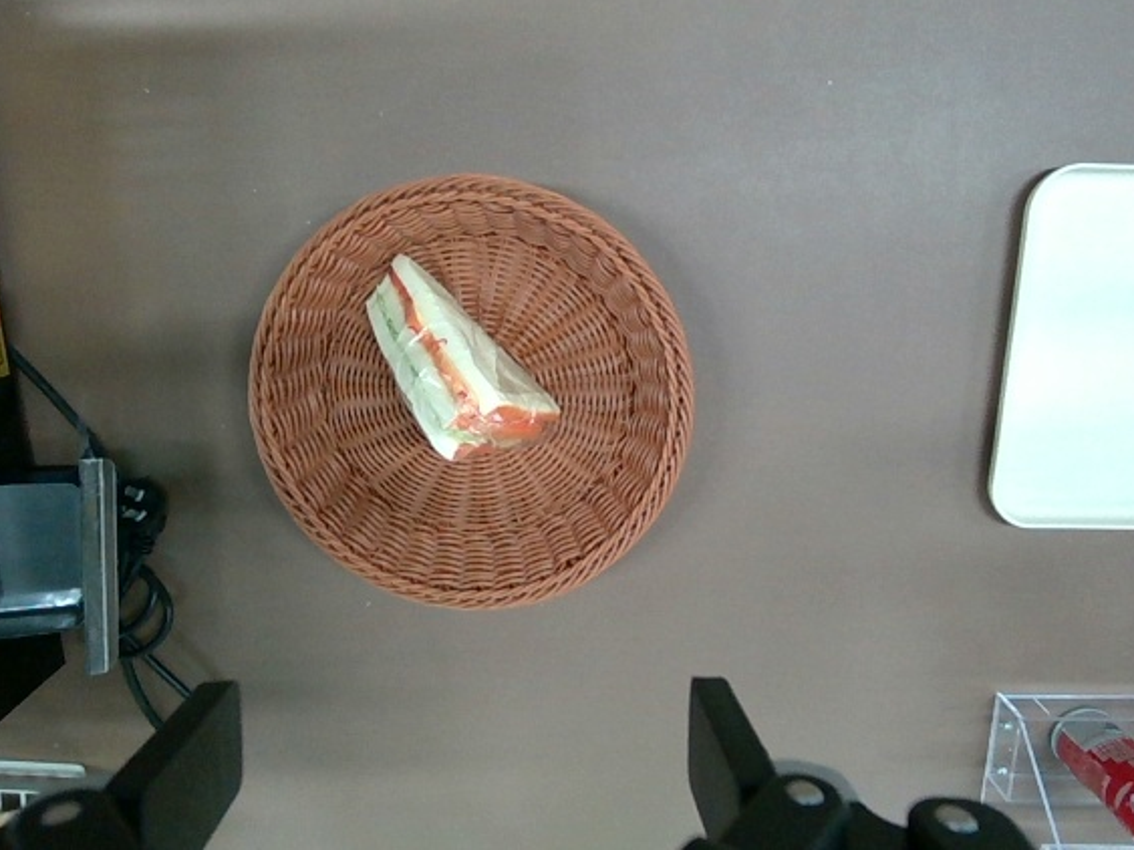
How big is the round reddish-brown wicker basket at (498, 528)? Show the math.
True span ≈ 29.0 cm
Edges: (250, 391), (691, 391)
Span in the image = 691 − 250 = 441 px
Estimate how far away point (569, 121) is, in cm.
53.3
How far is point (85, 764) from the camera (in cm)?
62.6
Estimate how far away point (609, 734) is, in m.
0.620
